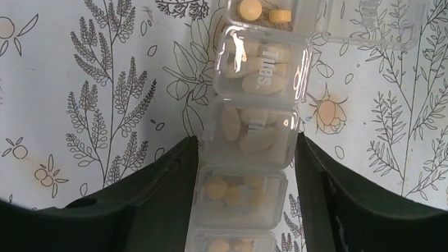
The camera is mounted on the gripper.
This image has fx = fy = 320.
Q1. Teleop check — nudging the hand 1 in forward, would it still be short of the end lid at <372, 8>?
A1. Yes.

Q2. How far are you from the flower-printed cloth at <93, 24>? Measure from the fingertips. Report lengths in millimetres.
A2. About 84 mm from the flower-printed cloth at <93, 24>.

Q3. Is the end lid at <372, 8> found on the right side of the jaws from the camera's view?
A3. Yes.

